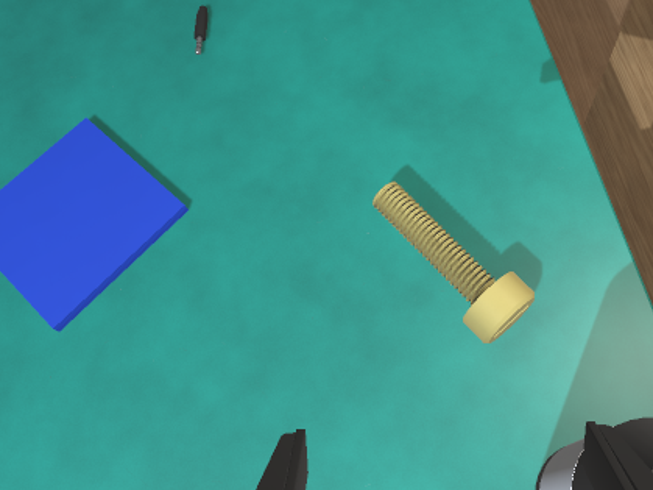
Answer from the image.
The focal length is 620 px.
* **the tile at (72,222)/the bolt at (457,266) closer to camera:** bolt
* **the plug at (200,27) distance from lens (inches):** 18
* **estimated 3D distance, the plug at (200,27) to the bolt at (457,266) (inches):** 10
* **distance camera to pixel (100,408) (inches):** 14
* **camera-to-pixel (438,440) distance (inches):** 13
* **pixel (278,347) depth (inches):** 14
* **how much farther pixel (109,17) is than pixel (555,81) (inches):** 3
